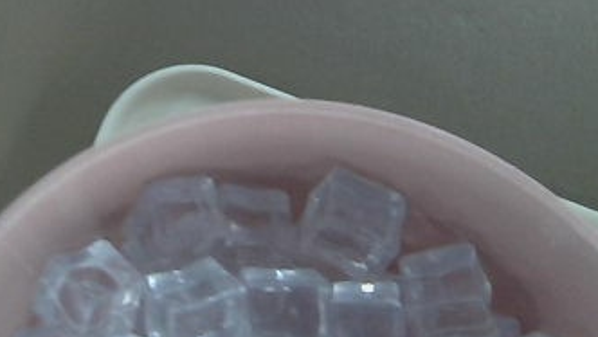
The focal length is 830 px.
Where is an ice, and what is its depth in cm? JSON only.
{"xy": [285, 298], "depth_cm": 23.9}
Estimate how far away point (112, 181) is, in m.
0.226
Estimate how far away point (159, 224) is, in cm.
24.3
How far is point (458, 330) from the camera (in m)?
0.226
